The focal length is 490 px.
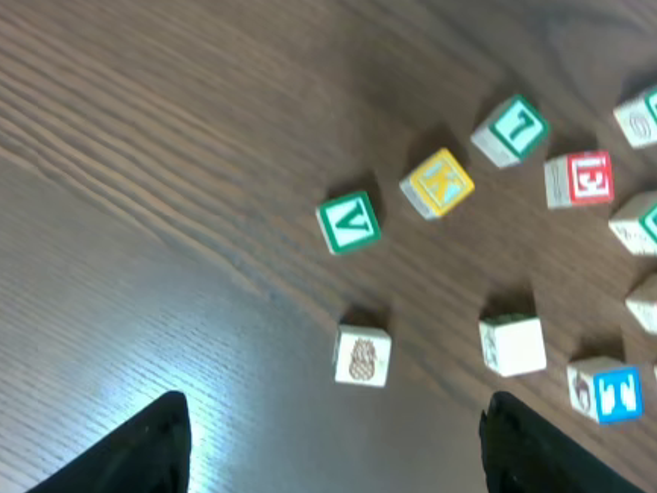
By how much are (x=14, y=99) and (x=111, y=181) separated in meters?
0.078

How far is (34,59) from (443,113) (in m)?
0.263

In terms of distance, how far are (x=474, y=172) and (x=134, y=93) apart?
0.225 meters

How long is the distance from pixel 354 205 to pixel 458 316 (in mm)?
107

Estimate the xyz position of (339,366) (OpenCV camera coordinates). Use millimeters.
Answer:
(6, 71, 291)

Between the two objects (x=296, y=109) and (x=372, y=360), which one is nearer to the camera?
(x=372, y=360)

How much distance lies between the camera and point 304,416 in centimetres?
32.0

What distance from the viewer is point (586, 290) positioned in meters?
0.333

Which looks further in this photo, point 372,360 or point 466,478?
point 466,478

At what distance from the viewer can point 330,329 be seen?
321mm

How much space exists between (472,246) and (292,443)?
17.5 centimetres

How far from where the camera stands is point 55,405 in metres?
0.308

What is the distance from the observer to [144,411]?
0.084 m

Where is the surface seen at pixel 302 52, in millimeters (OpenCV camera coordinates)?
(-17, -126, 319)

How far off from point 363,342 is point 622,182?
21.2 cm

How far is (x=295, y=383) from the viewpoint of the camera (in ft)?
1.047

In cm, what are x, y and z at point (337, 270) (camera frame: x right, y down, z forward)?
(0.6, 1.6, 32.1)

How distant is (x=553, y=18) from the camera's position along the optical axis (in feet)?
1.088

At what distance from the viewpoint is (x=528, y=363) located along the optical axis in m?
0.299

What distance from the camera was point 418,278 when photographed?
12.79 inches
